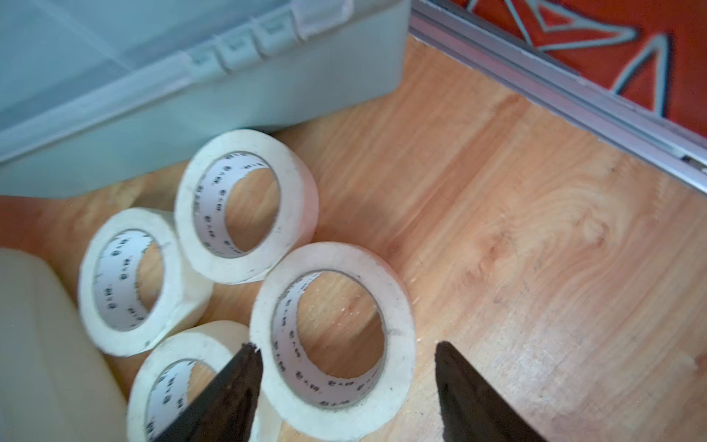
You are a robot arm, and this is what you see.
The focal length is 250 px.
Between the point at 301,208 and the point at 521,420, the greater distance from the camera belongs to the point at 301,208.
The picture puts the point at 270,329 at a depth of 18 cm.
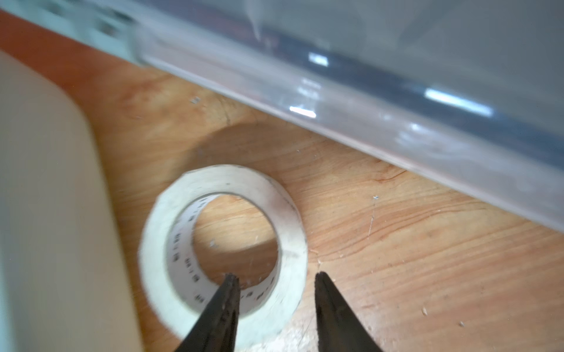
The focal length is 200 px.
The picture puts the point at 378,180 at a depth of 16 cm.
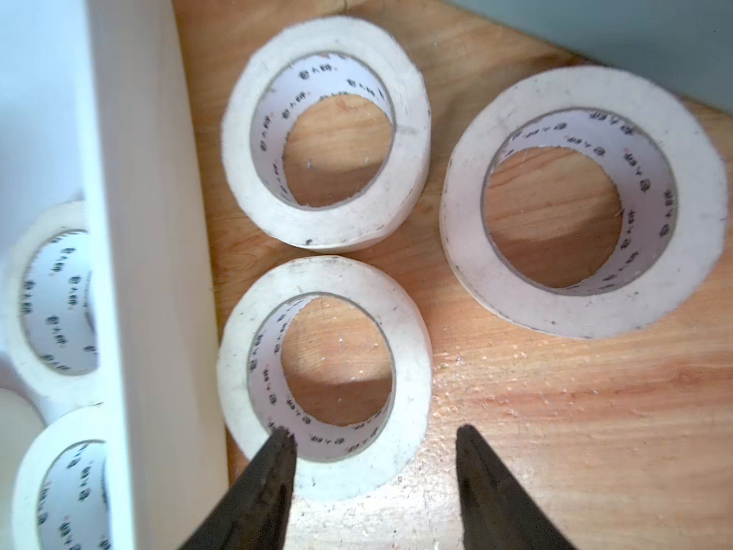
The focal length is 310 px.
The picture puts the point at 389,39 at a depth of 16 cm.
